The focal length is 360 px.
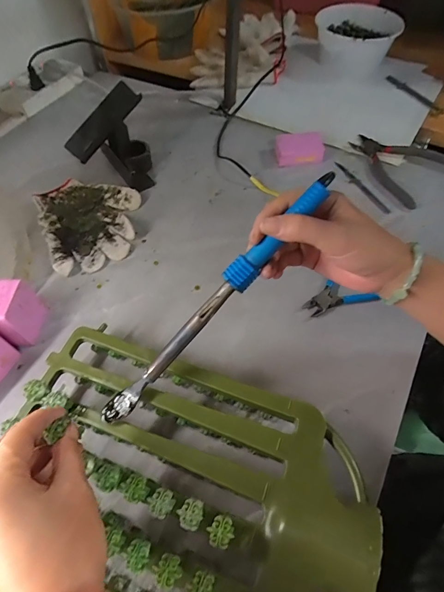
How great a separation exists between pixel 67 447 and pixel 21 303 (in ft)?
0.726

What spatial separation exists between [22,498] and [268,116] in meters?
0.835

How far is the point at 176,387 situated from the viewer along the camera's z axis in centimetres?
39.4

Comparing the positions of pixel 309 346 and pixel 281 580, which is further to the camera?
pixel 309 346

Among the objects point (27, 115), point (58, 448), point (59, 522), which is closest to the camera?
point (59, 522)

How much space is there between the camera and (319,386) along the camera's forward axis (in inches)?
15.64

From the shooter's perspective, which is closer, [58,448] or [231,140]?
[58,448]

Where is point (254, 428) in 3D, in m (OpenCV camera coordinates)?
(0.029, 0.121, 0.323)

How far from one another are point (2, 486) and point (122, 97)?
0.540 metres

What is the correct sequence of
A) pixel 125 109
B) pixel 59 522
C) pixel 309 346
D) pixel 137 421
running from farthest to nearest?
1. pixel 125 109
2. pixel 309 346
3. pixel 137 421
4. pixel 59 522

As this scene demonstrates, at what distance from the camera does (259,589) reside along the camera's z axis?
26.2 cm

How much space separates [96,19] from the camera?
2.781 feet

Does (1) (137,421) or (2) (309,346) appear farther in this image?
(2) (309,346)

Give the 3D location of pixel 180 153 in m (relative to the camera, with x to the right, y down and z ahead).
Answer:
(-0.077, -0.263, 0.657)

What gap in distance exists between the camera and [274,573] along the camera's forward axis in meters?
0.267

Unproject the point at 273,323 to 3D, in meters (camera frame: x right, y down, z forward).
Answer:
(0.063, 0.033, 0.434)

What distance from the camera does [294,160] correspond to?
59.5 cm

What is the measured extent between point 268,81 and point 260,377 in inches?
25.05

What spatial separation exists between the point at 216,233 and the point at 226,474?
0.332 m

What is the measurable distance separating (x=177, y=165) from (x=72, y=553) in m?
0.570

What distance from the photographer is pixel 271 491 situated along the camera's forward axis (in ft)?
0.967

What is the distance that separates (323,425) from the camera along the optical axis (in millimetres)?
321

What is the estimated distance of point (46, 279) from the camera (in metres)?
0.490
